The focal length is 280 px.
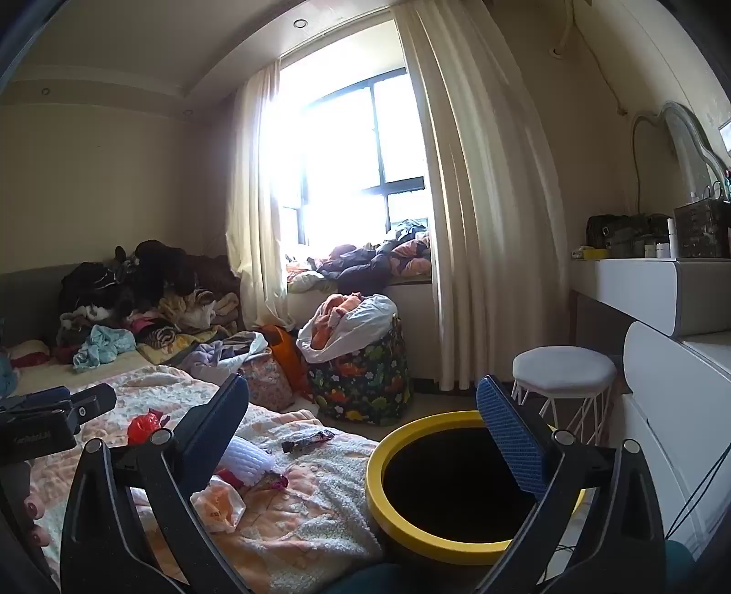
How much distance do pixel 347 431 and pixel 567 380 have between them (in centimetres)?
100.7

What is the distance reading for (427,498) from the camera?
0.368m

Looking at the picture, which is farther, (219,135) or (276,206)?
(219,135)

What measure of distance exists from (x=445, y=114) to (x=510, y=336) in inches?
46.28

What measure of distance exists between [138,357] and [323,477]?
4.169ft

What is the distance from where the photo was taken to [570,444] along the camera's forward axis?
5.9 cm

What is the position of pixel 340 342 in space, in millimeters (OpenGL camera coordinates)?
(-99, -185, -1210)

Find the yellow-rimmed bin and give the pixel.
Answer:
(389, 494)

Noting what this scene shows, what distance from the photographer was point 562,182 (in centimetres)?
102.5

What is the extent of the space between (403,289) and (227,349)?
1.021m

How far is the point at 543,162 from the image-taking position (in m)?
1.004

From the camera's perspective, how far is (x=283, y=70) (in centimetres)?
178.8

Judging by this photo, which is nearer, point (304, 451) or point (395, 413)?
point (304, 451)

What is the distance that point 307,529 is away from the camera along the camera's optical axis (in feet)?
0.738

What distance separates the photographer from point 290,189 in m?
2.668

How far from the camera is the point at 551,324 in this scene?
1.096 meters

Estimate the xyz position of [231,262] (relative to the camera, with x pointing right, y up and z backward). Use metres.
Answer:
(-1.025, 0.294, -2.006)

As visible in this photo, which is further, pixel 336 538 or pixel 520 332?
pixel 520 332
